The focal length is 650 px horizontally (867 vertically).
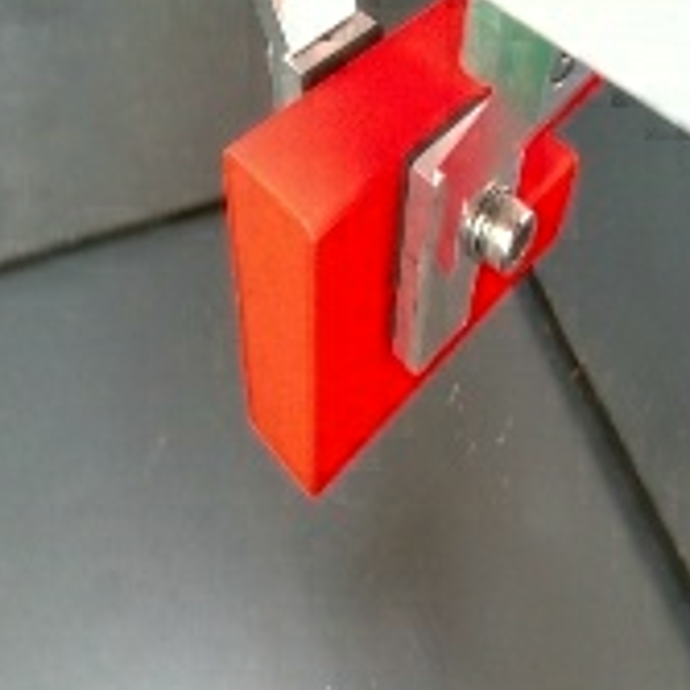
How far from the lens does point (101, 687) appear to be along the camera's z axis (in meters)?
0.217

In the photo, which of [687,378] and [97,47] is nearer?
[687,378]

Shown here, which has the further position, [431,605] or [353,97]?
[431,605]

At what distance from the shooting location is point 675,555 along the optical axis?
24.4cm

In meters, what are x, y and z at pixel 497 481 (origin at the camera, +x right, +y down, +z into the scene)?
(0.061, 0.041, 0.257)

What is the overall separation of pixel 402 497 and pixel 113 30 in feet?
0.652

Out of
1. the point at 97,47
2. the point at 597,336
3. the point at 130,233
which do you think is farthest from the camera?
the point at 130,233

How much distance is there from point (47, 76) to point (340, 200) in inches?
9.06

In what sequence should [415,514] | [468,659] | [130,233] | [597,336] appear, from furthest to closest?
[130,233] → [597,336] → [415,514] → [468,659]

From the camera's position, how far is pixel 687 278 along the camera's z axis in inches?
9.90

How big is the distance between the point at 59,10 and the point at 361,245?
0.754ft

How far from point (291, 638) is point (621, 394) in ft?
0.486

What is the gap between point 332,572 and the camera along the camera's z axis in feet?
0.782

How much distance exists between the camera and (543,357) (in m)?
0.285

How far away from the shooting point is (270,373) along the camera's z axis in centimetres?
14.1

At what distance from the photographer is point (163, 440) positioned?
262 millimetres

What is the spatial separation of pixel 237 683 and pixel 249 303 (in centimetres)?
12.8

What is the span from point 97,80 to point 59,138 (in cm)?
2.6

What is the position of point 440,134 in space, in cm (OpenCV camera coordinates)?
(1.7, -2.9, 12.1)

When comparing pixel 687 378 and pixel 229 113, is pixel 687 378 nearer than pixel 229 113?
Yes

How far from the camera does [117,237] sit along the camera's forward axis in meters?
0.312

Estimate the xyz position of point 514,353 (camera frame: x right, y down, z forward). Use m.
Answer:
(0.074, 0.003, 0.286)

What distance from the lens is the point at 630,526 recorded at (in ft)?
0.817
